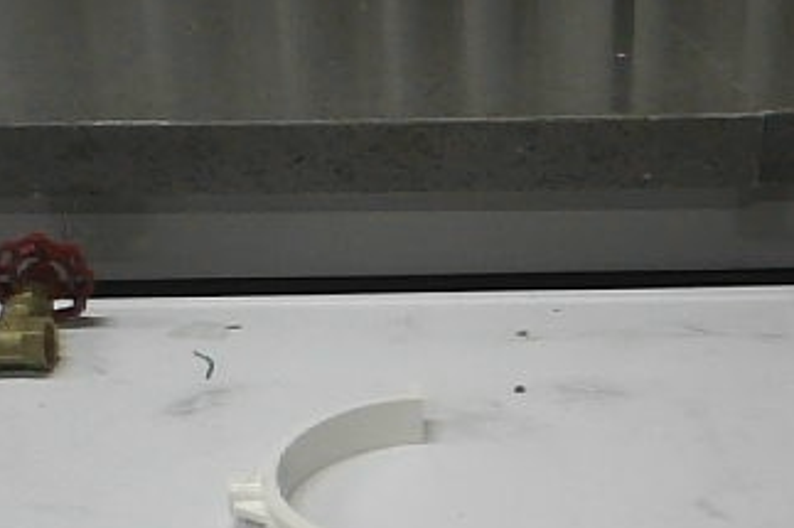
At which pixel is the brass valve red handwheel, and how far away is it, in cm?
(30, 273), 60.2 cm
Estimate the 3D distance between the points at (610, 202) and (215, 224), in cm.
21.3
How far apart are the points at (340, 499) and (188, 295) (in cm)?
23.4
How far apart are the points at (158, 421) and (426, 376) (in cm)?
12.5
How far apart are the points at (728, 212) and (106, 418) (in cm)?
34.2
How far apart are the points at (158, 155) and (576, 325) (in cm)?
23.1
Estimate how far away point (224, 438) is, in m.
0.513
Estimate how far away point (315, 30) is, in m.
1.241
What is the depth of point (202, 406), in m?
0.537
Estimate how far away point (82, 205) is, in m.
0.641
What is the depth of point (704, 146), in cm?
61.8
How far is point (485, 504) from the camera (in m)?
0.460
